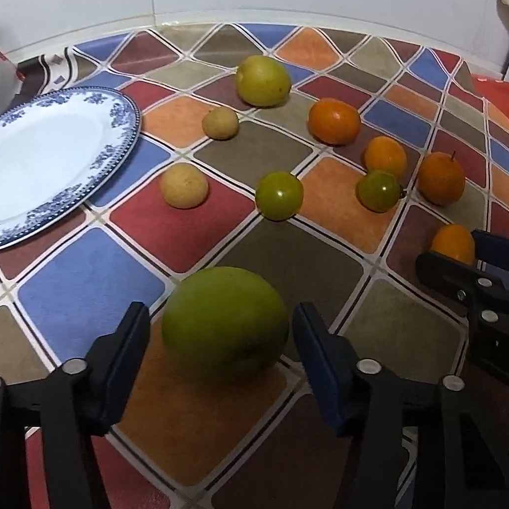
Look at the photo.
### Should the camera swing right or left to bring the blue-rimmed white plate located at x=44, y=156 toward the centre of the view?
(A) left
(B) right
A

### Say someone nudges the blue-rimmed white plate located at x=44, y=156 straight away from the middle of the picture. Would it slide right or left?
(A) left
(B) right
A

